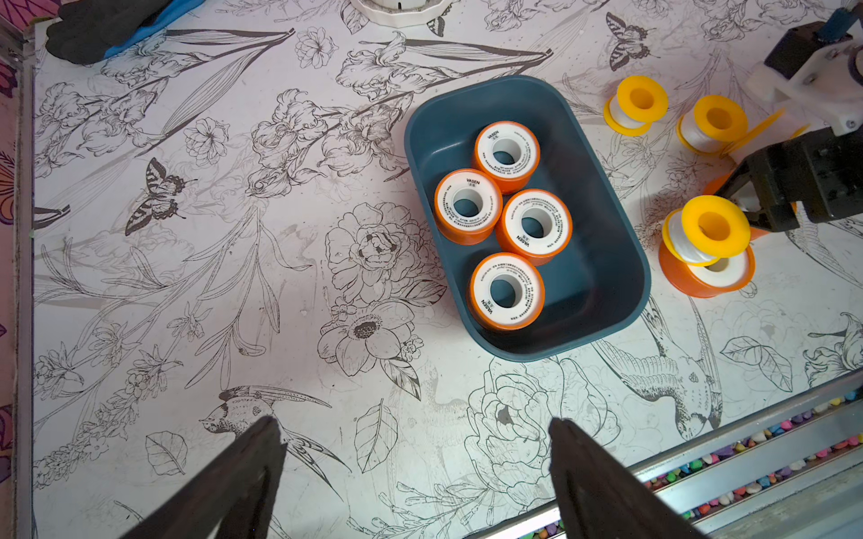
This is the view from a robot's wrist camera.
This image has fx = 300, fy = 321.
the yellow spool @ (639, 99) depth ... 35.5 centimeters
TCP vertical move in camera frame for the orange spool @ (508, 137) ... up
finger alignment to the yellow spool @ (639, 99) ... right 26.2 centimeters / up 8.9 centimeters
lateral correction for the orange spool @ (508, 137) ... right
fingers to the orange spool @ (508, 137) forward along the gripper's pointing direction ... 29.4 centimeters
